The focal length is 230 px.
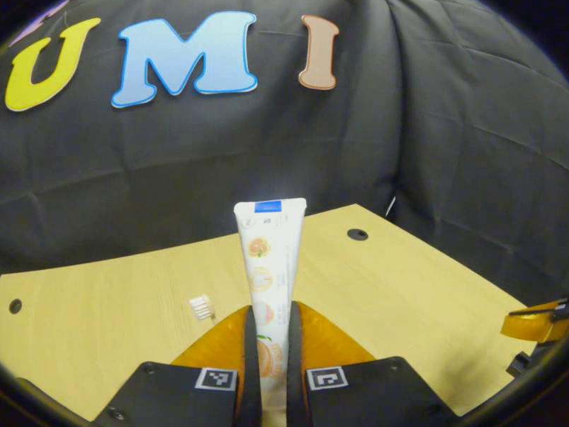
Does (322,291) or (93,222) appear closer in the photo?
(322,291)

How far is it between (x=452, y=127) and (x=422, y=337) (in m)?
0.82

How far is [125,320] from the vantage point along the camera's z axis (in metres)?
0.28

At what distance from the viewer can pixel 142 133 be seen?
48.5cm

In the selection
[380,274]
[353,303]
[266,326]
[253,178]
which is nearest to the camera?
[266,326]

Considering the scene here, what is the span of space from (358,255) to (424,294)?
0.19m

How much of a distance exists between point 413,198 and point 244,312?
36.76 inches

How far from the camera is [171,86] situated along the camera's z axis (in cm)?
46.1

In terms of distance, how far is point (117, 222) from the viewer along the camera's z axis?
20.97 inches

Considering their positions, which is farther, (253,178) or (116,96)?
(253,178)

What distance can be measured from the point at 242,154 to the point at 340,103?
416mm

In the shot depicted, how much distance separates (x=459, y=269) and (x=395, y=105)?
769mm

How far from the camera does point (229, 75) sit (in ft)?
1.69

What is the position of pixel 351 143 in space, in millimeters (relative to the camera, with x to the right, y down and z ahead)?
(253, -296, 791)

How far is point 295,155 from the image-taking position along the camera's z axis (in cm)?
72.4

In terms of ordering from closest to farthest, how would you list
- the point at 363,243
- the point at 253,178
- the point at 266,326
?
the point at 266,326, the point at 363,243, the point at 253,178

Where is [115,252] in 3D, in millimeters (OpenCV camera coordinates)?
(-524, 143, 553)

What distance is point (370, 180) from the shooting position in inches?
35.54

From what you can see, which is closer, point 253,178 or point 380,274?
point 380,274

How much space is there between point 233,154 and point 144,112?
298 millimetres

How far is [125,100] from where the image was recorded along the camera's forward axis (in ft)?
1.37

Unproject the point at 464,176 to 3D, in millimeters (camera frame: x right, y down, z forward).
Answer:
(701, -154, 663)

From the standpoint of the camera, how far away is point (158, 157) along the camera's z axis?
0.53m
